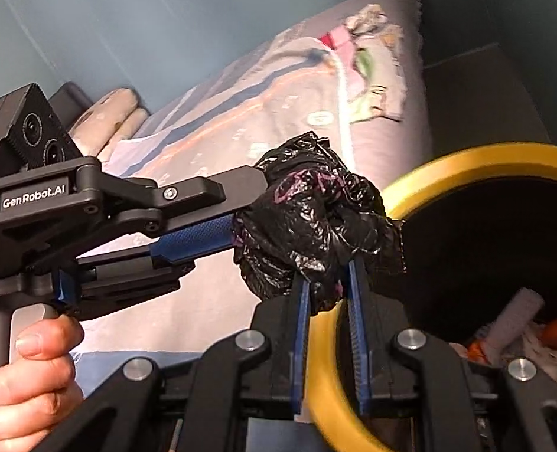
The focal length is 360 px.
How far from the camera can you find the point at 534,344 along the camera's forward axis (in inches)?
13.07

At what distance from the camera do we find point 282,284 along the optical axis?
0.454 feet

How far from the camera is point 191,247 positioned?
0.16 metres

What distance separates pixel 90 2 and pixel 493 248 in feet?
8.17

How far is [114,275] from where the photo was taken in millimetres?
181

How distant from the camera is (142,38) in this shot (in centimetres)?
189.5

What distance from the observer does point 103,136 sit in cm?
192.9

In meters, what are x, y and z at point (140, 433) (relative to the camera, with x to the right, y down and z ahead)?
(-0.028, 0.041, 0.060)

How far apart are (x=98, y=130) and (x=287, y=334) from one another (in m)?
2.18

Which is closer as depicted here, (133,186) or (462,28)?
(133,186)

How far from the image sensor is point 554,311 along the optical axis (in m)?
0.32

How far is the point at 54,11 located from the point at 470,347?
9.412 ft

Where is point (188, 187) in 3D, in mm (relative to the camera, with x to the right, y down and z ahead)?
(-35, -14, 140)

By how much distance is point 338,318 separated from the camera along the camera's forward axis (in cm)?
28.3

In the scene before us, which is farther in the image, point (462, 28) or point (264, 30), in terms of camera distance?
point (264, 30)

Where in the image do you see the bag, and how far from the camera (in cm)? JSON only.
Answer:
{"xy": [309, 231], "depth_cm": 13.0}

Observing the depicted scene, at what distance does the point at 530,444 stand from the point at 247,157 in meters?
0.70

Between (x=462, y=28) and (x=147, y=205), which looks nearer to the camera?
(x=147, y=205)
